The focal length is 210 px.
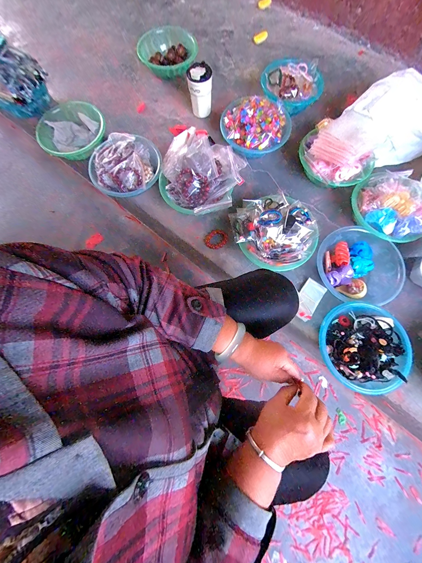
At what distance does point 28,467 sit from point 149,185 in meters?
0.734

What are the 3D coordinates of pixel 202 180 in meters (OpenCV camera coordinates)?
(-0.026, -0.307, 0.638)

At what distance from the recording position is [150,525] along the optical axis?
0.590ft

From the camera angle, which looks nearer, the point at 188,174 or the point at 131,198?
the point at 188,174

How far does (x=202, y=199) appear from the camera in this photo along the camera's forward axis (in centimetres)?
66.2

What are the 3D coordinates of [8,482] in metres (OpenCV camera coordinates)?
(-0.110, 0.109, 0.114)

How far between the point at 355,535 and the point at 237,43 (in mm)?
1932

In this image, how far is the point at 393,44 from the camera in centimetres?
87.8

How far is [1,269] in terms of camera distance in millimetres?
160

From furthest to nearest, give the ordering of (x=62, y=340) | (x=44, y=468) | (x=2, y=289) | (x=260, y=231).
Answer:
(x=260, y=231) → (x=62, y=340) → (x=2, y=289) → (x=44, y=468)

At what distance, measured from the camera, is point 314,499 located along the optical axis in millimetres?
689

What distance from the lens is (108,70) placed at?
96.4 centimetres

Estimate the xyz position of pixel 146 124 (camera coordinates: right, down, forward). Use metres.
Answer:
(-0.254, -0.612, 0.823)

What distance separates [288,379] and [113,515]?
0.920 ft

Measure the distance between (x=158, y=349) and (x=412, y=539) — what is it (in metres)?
1.107

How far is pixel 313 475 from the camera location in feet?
1.299

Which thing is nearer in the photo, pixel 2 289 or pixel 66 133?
pixel 2 289

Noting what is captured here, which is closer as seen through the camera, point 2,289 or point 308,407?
point 2,289

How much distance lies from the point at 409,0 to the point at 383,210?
3.110ft

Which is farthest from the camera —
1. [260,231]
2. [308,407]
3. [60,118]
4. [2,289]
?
[60,118]

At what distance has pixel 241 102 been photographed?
0.713 metres

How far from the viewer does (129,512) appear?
163mm

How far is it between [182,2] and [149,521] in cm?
191.2
